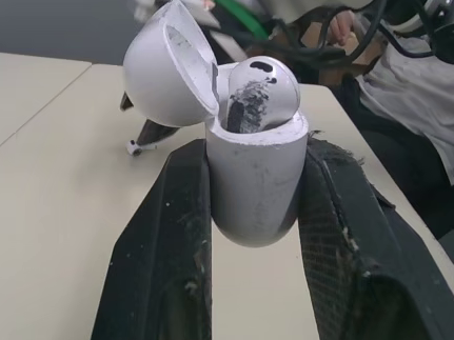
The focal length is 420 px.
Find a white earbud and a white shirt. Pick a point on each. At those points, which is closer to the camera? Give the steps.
White earbud: pixel (263, 100), depth: about 7.9 cm
White shirt: pixel (443, 102), depth: about 103.5 cm
Comparison: 7.9 < 103.5
Closer: white earbud
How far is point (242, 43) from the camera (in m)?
0.334
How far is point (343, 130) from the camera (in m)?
0.600
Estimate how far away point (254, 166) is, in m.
0.076
